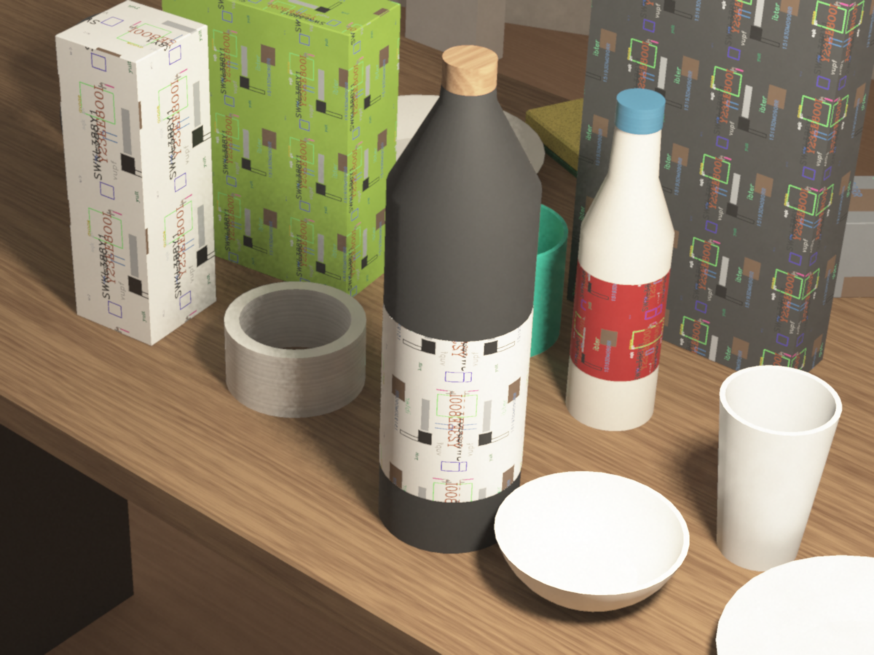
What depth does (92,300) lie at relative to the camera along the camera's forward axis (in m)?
1.371

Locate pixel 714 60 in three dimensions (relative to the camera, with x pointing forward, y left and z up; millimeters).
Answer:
(1259, -180, 174)

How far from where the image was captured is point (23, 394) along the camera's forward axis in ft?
4.278

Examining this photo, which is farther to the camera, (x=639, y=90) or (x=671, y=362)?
(x=671, y=362)

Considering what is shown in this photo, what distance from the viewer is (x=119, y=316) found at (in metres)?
1.363

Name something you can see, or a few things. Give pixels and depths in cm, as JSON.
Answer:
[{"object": "bowl", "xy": [591, 539], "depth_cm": 118.8}]

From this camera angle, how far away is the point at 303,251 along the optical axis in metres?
1.412

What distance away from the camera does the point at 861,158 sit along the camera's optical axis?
3684 millimetres

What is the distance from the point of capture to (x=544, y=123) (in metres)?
1.615

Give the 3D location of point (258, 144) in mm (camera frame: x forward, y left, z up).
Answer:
(1387, 128, 131)

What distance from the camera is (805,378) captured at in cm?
116.0

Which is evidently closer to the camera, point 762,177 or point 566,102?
point 762,177

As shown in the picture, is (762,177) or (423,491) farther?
(762,177)

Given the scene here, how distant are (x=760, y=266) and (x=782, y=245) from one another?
0.026m

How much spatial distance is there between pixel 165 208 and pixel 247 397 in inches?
5.59

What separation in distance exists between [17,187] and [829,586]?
2.432 ft

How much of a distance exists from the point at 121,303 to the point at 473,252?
0.378 m

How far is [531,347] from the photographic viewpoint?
1359mm
